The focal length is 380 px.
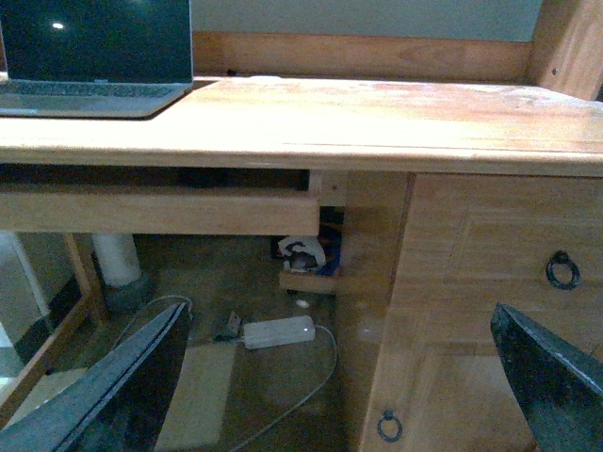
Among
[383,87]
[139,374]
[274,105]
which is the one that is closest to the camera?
[139,374]

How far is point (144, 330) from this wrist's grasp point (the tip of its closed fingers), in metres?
0.046

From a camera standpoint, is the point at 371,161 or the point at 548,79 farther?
the point at 548,79

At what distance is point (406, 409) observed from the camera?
0.620 meters

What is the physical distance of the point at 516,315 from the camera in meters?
0.091

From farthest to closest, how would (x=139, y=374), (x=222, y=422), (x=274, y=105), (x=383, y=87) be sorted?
(x=222, y=422)
(x=383, y=87)
(x=274, y=105)
(x=139, y=374)

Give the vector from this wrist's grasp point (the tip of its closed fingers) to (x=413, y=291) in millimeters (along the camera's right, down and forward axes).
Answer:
(131, 54, 368)

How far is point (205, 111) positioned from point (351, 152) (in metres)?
0.225

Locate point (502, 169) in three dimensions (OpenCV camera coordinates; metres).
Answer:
(0.197, -0.059, 0.365)

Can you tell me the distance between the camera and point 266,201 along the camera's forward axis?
1.209ft

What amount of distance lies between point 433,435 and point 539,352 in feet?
2.284

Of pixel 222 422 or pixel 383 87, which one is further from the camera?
pixel 222 422

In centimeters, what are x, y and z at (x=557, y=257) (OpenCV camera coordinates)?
(29.9, 3.2, 43.5)

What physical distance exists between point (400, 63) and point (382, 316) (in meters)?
0.552

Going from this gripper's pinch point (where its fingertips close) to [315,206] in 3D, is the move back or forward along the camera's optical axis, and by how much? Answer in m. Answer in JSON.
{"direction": "forward", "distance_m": 0.270}

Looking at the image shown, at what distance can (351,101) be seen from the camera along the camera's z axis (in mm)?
557

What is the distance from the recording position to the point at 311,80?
0.683 metres

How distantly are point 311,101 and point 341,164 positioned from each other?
0.234m

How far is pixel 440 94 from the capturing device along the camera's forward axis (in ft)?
1.918

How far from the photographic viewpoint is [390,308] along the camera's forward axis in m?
0.482

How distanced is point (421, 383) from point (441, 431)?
0.483 ft

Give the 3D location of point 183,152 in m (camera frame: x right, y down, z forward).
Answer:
(-0.111, -0.073, 0.349)

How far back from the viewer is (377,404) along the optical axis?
2.002 feet

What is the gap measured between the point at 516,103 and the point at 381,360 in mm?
426

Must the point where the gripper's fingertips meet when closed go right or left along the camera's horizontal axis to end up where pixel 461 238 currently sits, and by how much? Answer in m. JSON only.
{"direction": "right", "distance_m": 0.172}

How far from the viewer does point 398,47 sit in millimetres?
766

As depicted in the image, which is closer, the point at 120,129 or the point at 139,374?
the point at 139,374
